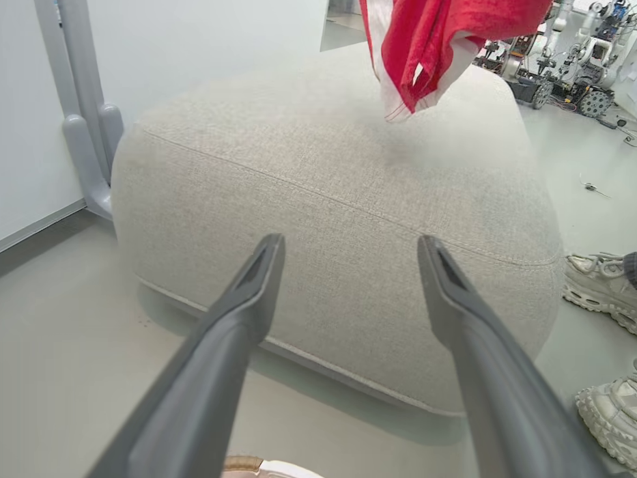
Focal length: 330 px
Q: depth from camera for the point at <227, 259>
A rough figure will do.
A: 16 inches.
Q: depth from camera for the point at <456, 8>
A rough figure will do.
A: 11 inches.
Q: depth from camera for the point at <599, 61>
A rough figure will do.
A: 94 inches.
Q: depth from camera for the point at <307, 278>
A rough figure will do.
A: 15 inches.
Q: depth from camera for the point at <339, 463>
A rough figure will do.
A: 18 inches.
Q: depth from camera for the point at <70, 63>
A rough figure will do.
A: 23 inches.
